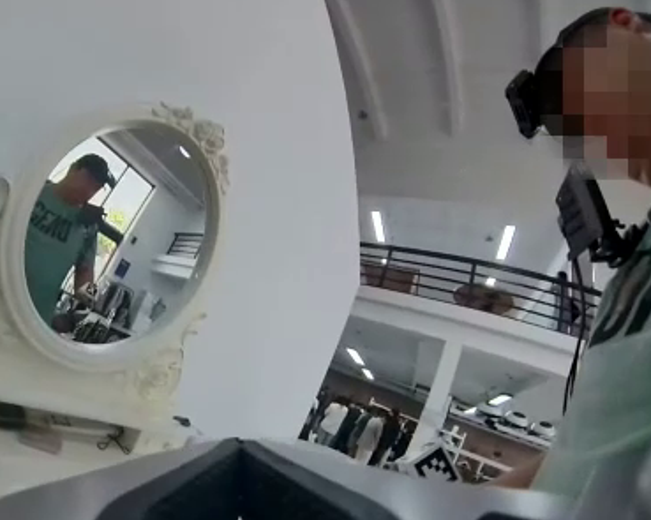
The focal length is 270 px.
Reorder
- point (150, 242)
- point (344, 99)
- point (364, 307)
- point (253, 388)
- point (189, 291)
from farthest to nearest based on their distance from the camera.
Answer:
point (364, 307) > point (344, 99) > point (253, 388) > point (189, 291) > point (150, 242)

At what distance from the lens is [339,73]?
4.909ft

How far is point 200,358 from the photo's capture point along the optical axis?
28.49 inches

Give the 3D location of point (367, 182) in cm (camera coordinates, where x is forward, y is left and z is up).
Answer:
(587.4, -92.0, 163.8)

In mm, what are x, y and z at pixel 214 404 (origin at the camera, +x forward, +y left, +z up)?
(810, 381, -524)

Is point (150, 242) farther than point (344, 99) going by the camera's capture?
No

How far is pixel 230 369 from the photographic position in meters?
0.87

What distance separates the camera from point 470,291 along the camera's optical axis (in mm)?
4201

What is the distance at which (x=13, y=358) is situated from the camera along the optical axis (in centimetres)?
25.3

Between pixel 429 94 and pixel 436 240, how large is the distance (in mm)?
2768

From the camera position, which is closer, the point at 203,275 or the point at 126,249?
the point at 126,249

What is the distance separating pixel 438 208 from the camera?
18.181 feet

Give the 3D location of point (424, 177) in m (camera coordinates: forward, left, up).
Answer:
(5.610, -2.033, 1.688)

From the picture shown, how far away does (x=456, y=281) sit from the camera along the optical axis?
170.92 inches

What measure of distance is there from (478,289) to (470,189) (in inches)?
87.56

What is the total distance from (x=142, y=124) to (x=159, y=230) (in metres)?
0.27

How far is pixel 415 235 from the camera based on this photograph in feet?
18.65

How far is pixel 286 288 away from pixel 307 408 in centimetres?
109.7

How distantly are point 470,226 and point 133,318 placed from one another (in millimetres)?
5854

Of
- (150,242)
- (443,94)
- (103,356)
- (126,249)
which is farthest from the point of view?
(443,94)

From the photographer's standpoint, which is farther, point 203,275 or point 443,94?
point 443,94

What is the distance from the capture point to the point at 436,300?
4.05 m

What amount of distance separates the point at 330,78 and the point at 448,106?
473.1cm
